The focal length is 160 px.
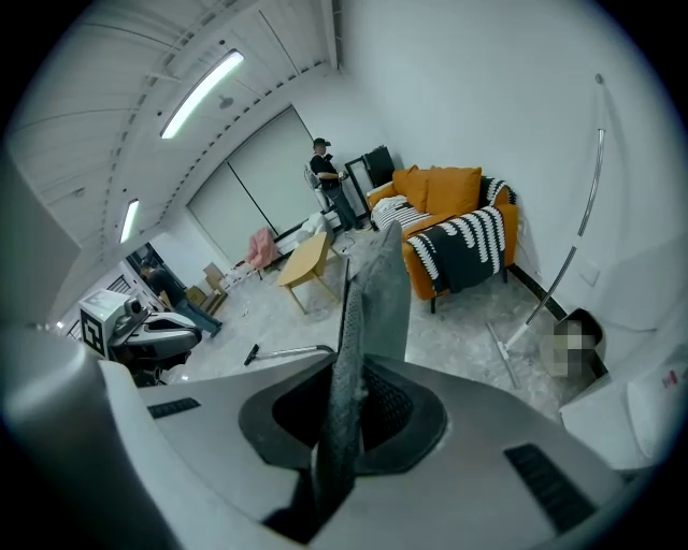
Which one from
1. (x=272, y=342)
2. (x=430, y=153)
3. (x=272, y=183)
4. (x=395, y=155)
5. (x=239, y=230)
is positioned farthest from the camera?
(x=239, y=230)

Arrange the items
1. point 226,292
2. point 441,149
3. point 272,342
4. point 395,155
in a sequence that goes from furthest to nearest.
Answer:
point 226,292 → point 395,155 → point 272,342 → point 441,149

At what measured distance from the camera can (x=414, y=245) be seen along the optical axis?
0.722 metres

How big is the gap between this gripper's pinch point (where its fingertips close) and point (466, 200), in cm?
105.3

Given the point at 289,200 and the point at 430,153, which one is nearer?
the point at 430,153

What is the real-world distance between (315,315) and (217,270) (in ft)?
13.409

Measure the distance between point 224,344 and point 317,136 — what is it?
3696mm

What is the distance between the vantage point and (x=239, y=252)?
12.541ft

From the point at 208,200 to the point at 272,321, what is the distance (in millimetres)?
3516

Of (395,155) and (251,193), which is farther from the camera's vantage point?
(251,193)

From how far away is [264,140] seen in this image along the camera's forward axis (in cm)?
240.0

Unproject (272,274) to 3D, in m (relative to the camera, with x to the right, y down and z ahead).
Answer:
(-1.521, -0.074, 3.294)

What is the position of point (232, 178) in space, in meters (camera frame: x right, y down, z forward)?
(-2.391, -2.132, 2.781)

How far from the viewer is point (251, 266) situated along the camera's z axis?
366.2 cm

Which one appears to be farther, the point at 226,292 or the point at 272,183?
the point at 226,292

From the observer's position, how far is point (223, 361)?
5.704 feet

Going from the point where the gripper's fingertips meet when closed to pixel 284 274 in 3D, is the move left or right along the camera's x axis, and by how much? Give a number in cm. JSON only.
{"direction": "left", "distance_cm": 58.6}

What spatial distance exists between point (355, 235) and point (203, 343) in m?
3.550

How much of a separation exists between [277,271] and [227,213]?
6.385 feet

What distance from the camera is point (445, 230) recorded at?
674 mm

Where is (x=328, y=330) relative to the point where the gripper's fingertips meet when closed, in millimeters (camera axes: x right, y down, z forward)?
(-128, 396, 1248)

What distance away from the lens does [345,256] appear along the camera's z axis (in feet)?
7.346

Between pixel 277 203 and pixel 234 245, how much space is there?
167.1cm

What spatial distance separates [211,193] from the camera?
2.909 metres

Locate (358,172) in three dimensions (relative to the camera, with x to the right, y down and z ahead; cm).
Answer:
(19.7, -145.8, 201.5)

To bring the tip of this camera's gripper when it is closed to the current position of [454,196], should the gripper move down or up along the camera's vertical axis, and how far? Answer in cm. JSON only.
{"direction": "up", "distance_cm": 54.3}

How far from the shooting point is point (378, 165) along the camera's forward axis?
2025mm
